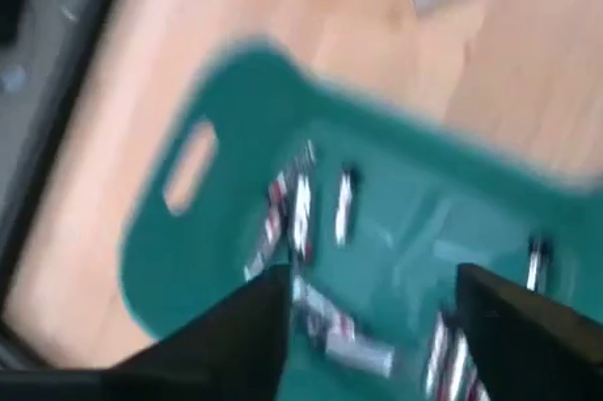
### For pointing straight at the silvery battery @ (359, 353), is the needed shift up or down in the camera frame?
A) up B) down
B

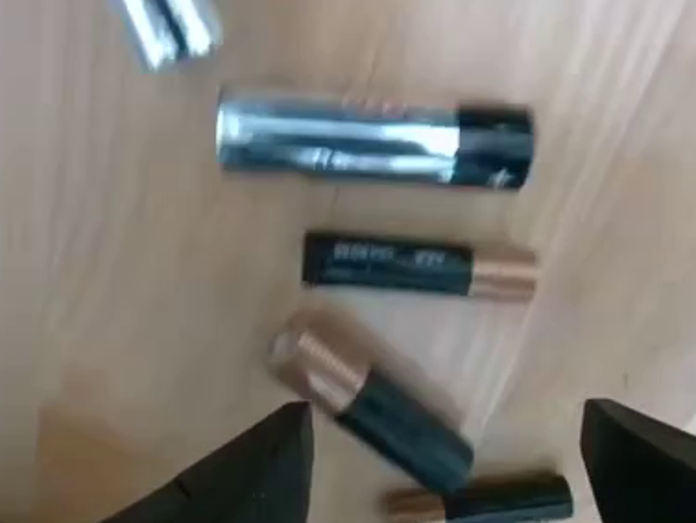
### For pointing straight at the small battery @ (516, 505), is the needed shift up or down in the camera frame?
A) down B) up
A

